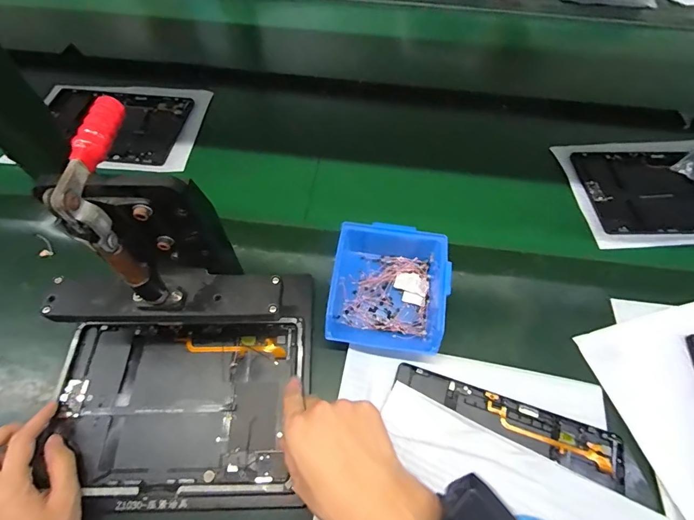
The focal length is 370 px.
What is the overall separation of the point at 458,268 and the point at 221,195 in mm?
348

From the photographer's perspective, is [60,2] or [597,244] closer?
[597,244]

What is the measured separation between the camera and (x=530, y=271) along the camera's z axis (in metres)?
0.480

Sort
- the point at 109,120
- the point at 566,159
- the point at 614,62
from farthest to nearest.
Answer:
the point at 614,62 → the point at 566,159 → the point at 109,120

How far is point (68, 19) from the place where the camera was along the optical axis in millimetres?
887

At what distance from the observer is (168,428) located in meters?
0.368

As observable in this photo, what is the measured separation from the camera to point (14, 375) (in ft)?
1.389

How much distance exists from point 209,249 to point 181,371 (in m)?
0.150

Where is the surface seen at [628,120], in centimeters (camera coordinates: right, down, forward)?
(49.7, -24.7, 66.0)

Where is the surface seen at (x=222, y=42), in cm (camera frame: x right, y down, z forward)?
(-35.6, -61.9, 106.6)

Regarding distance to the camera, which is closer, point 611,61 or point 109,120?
point 109,120

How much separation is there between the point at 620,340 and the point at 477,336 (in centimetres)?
16.4

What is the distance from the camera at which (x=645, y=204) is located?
546 mm

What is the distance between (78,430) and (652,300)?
656mm

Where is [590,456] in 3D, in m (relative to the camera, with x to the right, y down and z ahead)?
(0.247, 0.199, 0.378)

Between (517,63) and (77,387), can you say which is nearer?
(77,387)

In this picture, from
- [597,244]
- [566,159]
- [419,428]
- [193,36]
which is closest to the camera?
[419,428]

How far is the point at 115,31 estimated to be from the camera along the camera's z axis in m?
0.939

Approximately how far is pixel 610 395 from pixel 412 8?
881 millimetres

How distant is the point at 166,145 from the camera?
1.949 ft

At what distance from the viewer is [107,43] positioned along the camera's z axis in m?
0.948

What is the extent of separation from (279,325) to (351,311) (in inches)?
3.36

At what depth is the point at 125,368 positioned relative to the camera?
397 mm
